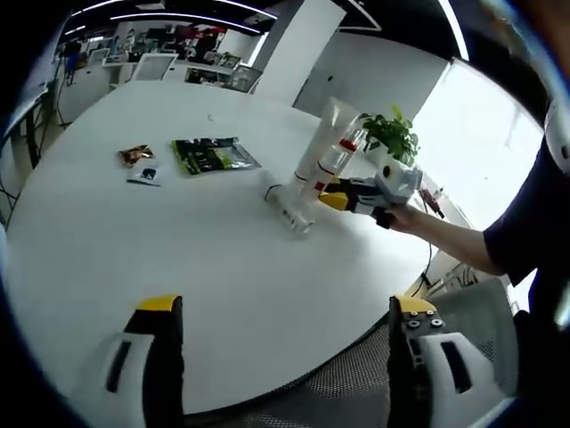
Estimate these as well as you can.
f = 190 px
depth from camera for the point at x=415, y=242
0.468 metres or so.
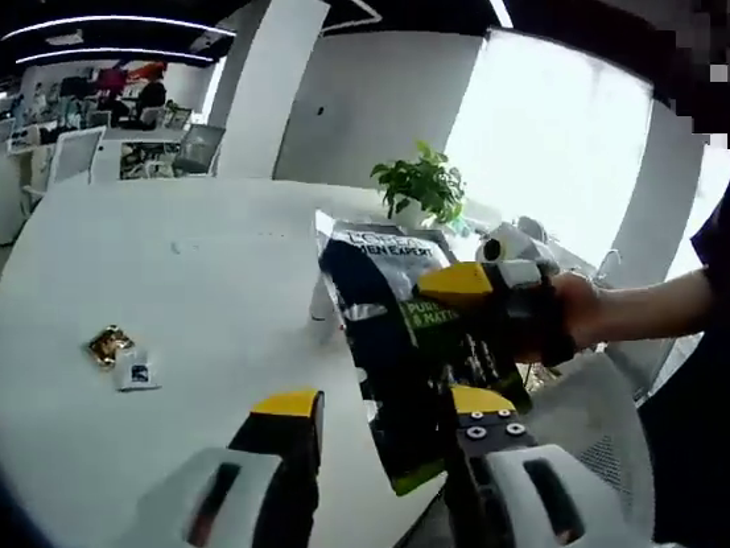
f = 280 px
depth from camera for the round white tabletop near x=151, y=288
0.352 metres or so.
